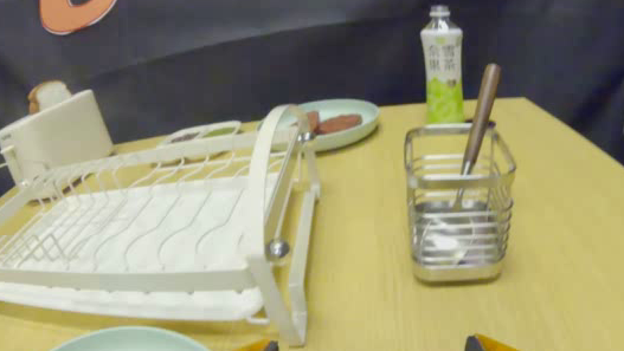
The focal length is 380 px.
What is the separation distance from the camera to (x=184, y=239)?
372mm

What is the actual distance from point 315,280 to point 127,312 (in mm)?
156

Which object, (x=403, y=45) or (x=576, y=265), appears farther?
(x=403, y=45)

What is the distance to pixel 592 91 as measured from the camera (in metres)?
0.690

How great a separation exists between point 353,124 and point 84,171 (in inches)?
15.42

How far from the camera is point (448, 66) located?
0.477m

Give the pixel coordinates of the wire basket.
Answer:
(458,206)

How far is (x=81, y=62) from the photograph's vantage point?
0.806 meters

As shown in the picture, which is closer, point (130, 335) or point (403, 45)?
point (130, 335)

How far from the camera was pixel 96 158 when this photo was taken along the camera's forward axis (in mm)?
659

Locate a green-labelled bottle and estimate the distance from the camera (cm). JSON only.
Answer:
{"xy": [444, 66], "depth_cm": 47.8}

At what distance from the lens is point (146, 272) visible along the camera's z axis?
0.209 metres

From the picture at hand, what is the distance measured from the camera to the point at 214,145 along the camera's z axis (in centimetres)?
39.2

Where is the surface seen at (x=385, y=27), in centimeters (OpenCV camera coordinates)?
(13.8, -35.1, 71.9)

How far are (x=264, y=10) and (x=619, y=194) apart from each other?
737mm

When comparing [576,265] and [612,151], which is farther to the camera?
[612,151]

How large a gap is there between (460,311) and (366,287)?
0.075 m

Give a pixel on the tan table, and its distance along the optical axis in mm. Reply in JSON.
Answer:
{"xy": [613, 283], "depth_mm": 206}

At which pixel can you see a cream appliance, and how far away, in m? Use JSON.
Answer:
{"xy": [58, 131], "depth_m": 0.558}

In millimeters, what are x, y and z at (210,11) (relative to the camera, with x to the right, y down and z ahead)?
(-236, -410, 742)

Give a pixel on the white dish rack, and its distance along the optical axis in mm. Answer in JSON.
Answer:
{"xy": [141, 229], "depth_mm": 401}

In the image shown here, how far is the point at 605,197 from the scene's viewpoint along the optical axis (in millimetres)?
302
